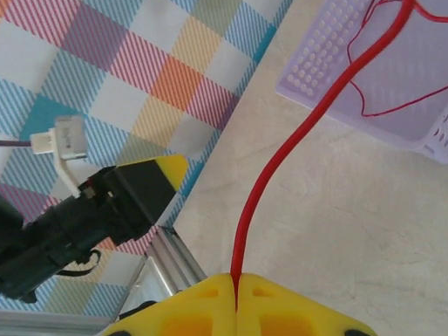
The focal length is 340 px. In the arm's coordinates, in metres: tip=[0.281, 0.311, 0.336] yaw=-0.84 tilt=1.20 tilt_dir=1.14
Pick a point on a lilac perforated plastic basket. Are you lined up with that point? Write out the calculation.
Lilac perforated plastic basket: at (431, 56)
Where the gripper would land if lowered straight down: right of the image
Offset right in the image ≈ 0.036 m, ignoring height (the point only appears left of the landing spot because of the viewpoint)
Offset up in the image ≈ 0.320 m
Image right, in the arm's axes = (cos(yaw), sin(yaw)) = (cos(-0.84), sin(-0.84)) = (0.667, -0.745)
Image up, in the arm's axes = (-sin(yaw), cos(yaw)) = (0.745, 0.667)
Move = offset right × image right + offset up × image up = 0.036 × (0.667, -0.745) + 0.320 × (0.745, 0.667) = (0.262, 0.187) m
New position = tip + move = (0.281, 0.311) + (0.262, 0.187) = (0.543, 0.498) m
Distance to move = √(0.262² + 0.187²) = 0.322 m
Lined up (within 0.02 m)? 0.322 ≥ 0.02, so no
